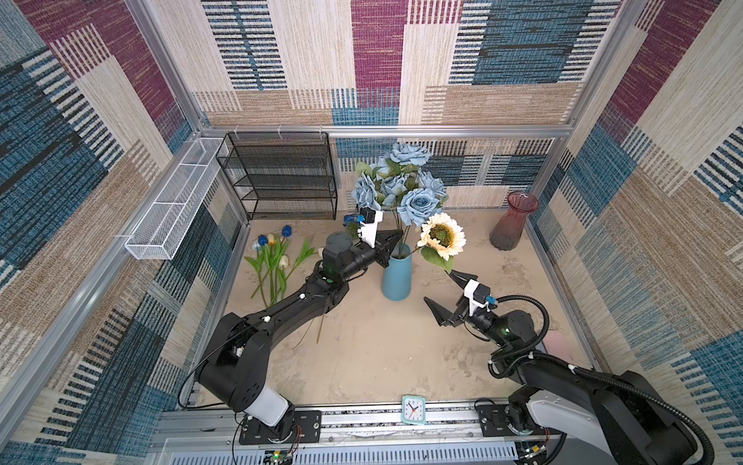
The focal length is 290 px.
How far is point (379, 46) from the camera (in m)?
0.792
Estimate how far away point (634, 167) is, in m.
0.755
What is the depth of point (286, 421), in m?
0.647
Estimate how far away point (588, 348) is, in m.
0.927
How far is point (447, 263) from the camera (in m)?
0.633
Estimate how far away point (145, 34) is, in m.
0.733
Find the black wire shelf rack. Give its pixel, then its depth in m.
(274, 176), 1.121 m
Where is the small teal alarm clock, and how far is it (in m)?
(413, 407), 0.757 m
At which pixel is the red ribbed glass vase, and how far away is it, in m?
(506, 235), 1.069 m
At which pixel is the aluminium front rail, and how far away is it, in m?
(449, 436), 0.737 m
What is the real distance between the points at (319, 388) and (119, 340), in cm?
47.9
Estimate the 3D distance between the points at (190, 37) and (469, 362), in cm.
116.5
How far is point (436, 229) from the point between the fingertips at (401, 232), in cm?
16.6
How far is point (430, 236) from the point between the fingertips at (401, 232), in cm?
16.9
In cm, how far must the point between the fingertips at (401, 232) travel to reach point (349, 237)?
18.6
